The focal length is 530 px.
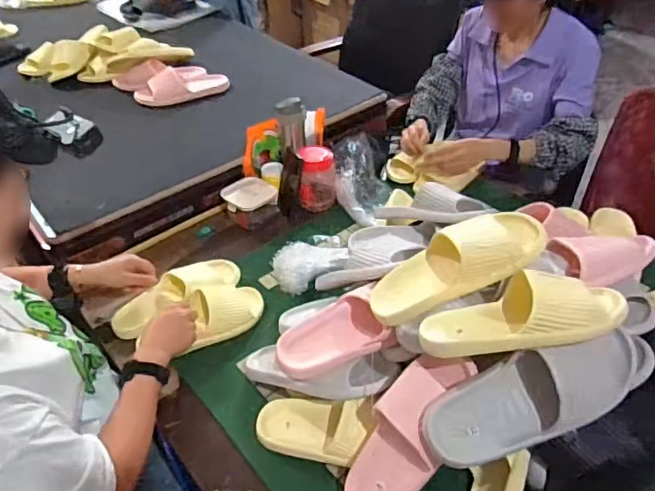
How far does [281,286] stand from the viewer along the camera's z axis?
1031mm

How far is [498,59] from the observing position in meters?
1.23

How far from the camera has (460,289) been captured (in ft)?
2.21

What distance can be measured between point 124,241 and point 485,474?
82.2 centimetres

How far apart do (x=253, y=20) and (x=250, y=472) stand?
159.7 cm

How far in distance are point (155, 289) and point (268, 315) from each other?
0.23 metres

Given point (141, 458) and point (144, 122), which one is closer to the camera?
point (141, 458)

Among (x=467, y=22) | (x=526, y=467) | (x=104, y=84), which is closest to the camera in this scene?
(x=526, y=467)

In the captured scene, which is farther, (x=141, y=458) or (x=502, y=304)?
(x=141, y=458)

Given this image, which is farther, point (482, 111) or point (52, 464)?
point (482, 111)

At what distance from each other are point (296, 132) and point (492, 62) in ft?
1.62

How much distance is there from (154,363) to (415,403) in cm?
40.9

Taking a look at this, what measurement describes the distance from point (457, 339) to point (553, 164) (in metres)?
0.71

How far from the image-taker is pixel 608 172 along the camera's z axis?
4.250 ft

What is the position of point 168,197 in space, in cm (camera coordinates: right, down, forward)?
(-35.3, -10.7, 117.7)

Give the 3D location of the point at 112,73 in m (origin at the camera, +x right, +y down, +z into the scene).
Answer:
(-0.586, -0.468, 1.441)

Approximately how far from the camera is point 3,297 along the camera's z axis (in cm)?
77.2

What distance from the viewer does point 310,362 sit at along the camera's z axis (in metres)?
0.75

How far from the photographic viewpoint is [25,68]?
4.920 ft

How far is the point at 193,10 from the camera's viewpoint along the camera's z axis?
71.51 inches

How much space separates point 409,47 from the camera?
6.035 ft

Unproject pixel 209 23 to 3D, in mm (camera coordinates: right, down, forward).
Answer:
(-407, -770, 1833)

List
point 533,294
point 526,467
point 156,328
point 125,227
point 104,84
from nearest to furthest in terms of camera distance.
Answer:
point 533,294 < point 526,467 < point 156,328 < point 125,227 < point 104,84
